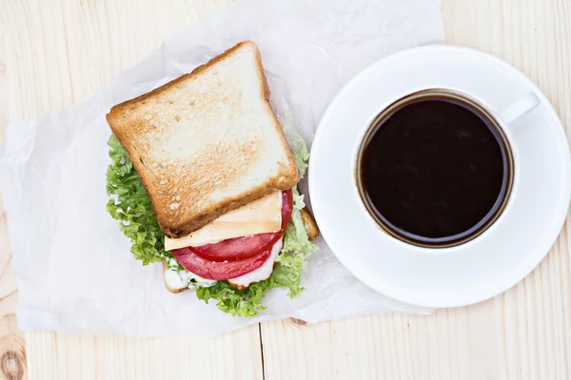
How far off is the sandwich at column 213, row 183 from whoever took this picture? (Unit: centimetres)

59.3

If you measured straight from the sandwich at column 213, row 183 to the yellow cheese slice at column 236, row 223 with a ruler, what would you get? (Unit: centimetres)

2.8

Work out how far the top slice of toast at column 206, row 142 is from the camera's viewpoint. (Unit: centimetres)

59.5

